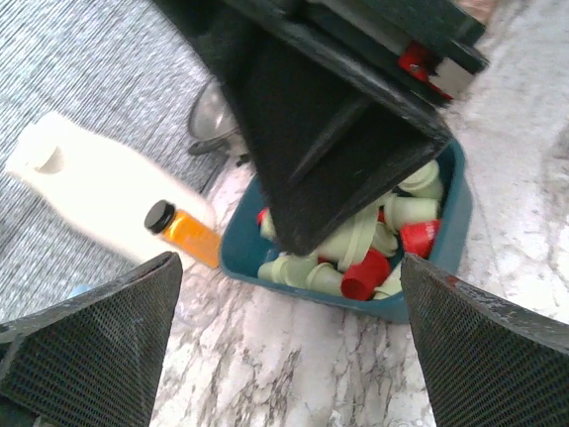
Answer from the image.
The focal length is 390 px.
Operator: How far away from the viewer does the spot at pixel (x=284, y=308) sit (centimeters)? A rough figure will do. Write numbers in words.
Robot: forty centimetres
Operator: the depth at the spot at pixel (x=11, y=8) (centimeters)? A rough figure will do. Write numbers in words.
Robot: fifty-two centimetres
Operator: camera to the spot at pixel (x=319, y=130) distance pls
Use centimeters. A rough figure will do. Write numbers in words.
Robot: twelve centimetres
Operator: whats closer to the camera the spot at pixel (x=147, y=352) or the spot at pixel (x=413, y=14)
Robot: the spot at pixel (x=413, y=14)
